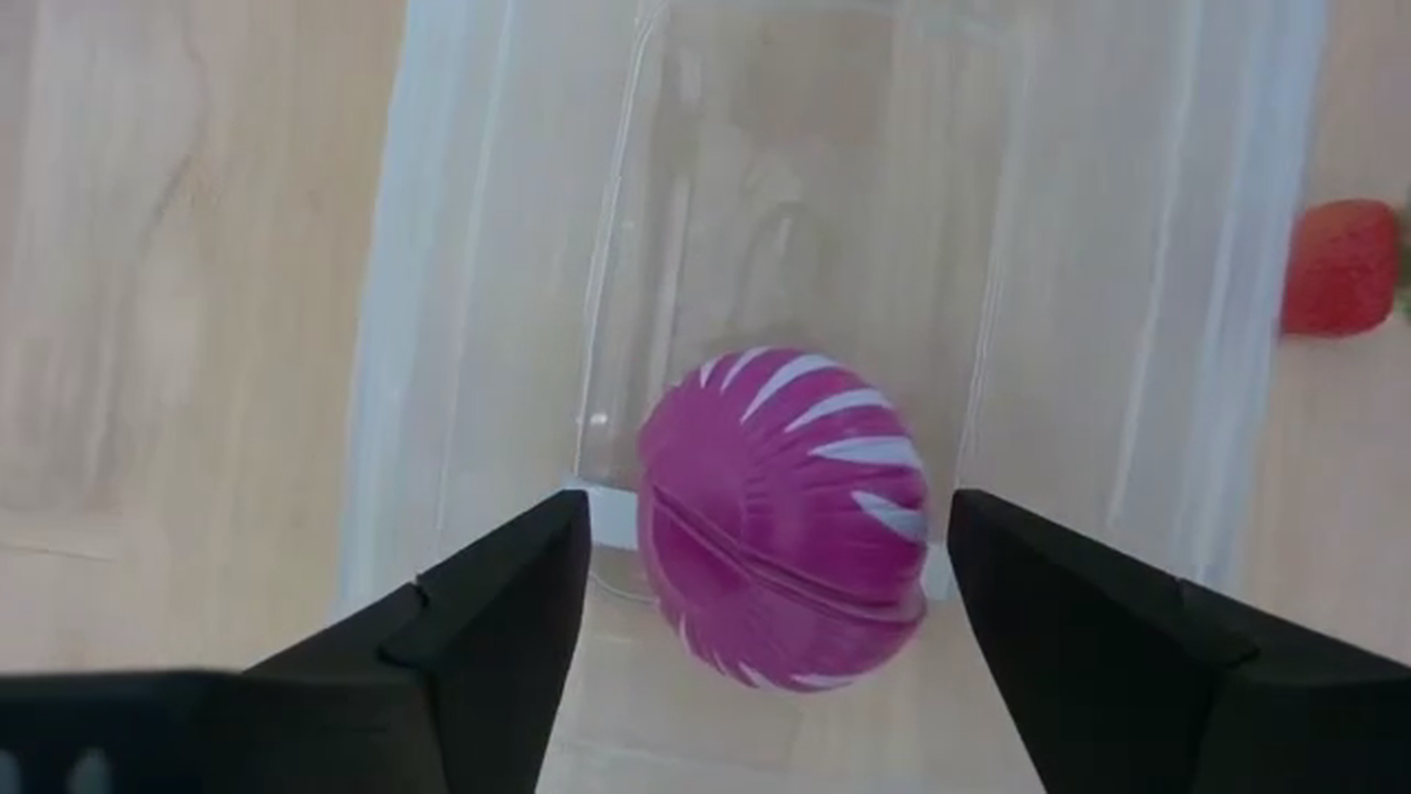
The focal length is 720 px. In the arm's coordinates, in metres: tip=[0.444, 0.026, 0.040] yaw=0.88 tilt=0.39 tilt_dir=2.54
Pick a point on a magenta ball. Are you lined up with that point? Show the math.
Magenta ball: pixel (785, 519)
Going straight down, the gripper lands at: (777, 528)
Gap right in the picture ≈ 0.001 m
Gap up in the picture ≈ 0.002 m
Picture right, in the arm's axes = (cos(yaw), sin(yaw)) = (cos(0.88), sin(0.88)) = (0.637, 0.771)
Picture up, in the arm's axes = (-sin(yaw), cos(yaw)) = (-0.771, 0.637)
Move = gap right × picture right + gap up × picture up = 0.001 × (0.637, 0.771) + 0.002 × (-0.771, 0.637) = (-0.001, 0.002) m
Target = tip + move = (0.444, 0.026) + (-0.001, 0.002) = (0.443, 0.028) m
Distance to move = √((-0.001)² + 0.002²) = 0.002 m
Lined up (within 0.02 m)? 0.002 < 0.02, so yes
